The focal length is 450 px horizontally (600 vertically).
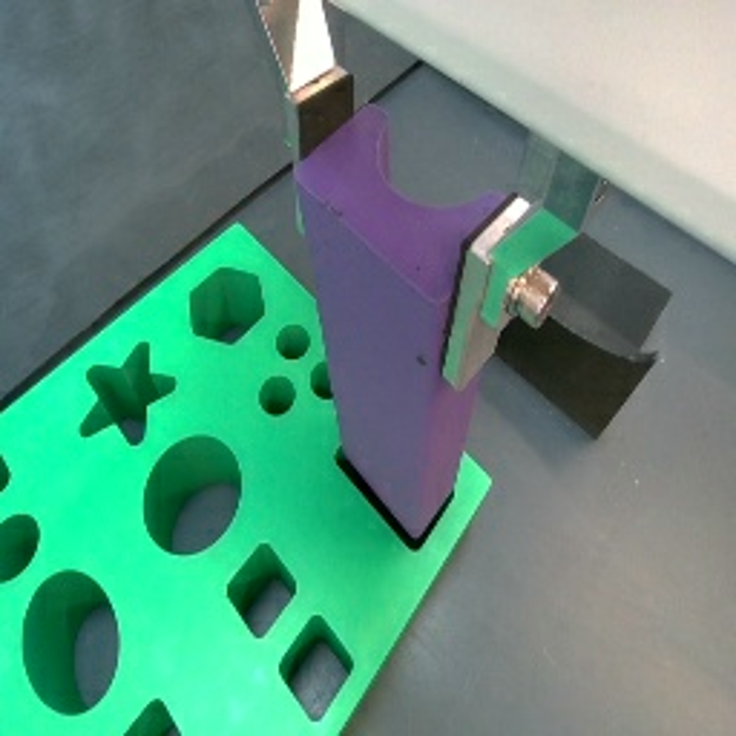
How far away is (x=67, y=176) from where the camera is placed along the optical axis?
0.330 metres

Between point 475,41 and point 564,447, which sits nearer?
point 475,41

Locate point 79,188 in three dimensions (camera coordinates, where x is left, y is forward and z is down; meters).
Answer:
(0.210, 0.335, -0.103)

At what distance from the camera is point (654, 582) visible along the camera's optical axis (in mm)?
281

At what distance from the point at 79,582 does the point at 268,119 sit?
325 mm

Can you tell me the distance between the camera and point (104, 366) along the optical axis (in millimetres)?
278

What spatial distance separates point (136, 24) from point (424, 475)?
0.355 m

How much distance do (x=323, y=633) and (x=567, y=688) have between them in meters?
0.142

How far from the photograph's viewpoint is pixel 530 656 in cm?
26.0

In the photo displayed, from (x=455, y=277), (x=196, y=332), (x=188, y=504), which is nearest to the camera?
(x=455, y=277)

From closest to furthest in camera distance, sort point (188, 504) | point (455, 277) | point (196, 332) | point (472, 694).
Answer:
1. point (455, 277)
2. point (472, 694)
3. point (188, 504)
4. point (196, 332)

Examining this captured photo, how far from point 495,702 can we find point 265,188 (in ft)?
1.191

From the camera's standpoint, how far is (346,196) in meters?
0.134

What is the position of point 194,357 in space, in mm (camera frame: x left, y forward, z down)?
(104, 282, -6)

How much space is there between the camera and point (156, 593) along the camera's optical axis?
221 mm

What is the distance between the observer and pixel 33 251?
0.321m

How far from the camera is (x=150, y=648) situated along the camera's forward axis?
0.690 ft

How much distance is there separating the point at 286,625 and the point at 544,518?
7.02 inches

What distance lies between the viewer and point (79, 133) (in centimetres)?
33.3

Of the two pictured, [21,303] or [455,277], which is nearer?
[455,277]

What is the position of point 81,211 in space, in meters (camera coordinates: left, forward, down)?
(0.210, 0.337, -0.091)

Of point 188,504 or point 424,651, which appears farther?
point 188,504

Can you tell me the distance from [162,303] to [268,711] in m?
0.200
